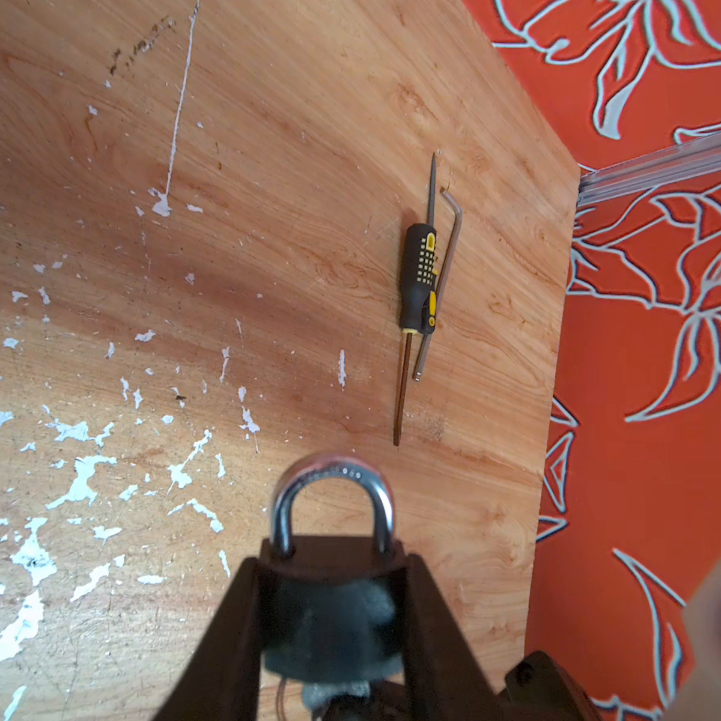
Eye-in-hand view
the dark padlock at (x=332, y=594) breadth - 1.1 inches
